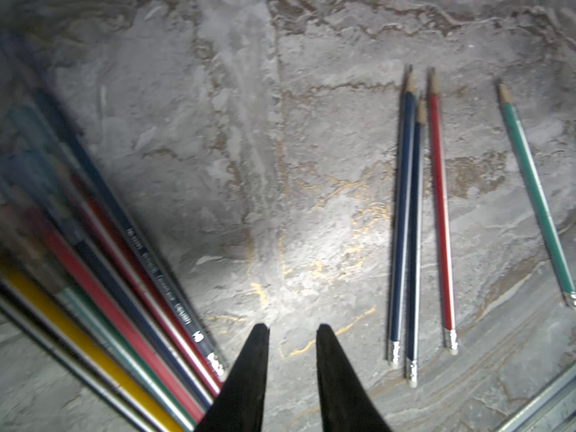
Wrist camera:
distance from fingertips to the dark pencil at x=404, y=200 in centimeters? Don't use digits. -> Eleven centimetres
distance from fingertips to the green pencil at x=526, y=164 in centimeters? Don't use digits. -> Nineteen centimetres
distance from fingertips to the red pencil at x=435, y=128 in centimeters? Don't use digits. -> Fourteen centimetres
